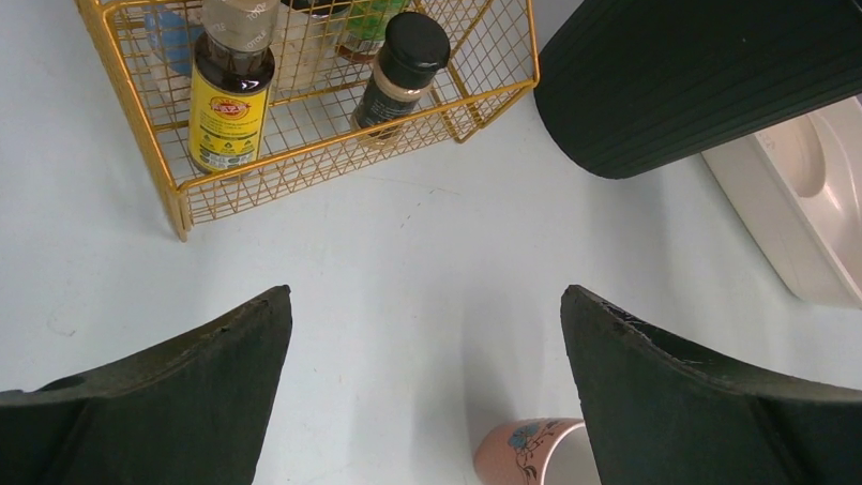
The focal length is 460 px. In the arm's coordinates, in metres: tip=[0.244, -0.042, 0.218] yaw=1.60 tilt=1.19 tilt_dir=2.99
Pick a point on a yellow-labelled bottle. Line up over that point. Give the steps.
Yellow-labelled bottle: pixel (232, 55)
Where the gripper would land: (312, 339)
Offset right in the picture ~ -0.069 m
Offset up in the picture ~ 0.112 m
Picture right, in the arm's axes = (cos(yaw), sin(yaw)) = (cos(1.60), sin(1.60)) = (-0.029, 1.000)
Picture up, in the arm's axes = (-sin(yaw), cos(yaw)) = (-1.000, -0.029)
Move = offset right * picture right + offset up * picture up = -0.069 * (-0.029, 1.000) + 0.112 * (-1.000, -0.029) = (-0.110, -0.072) m
New position = tip + move = (0.244, -0.042) + (-0.110, -0.072) = (0.134, -0.114) m
Length of the move = sqrt((-0.110)**2 + (-0.072)**2) = 0.131 m
Lined up before the move (within 0.02 m)? 0.131 >= 0.02, so no
